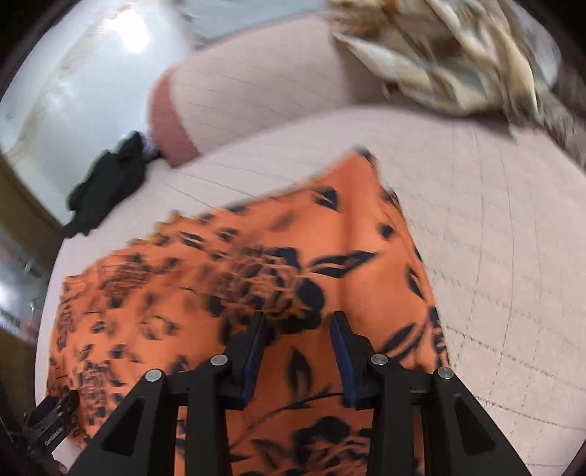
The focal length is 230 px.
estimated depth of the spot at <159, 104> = 0.351 m
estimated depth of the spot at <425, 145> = 0.185 m
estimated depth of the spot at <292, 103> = 0.359 m
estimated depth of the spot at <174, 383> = 0.062 m
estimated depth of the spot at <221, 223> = 0.186 m
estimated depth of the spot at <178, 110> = 0.351 m
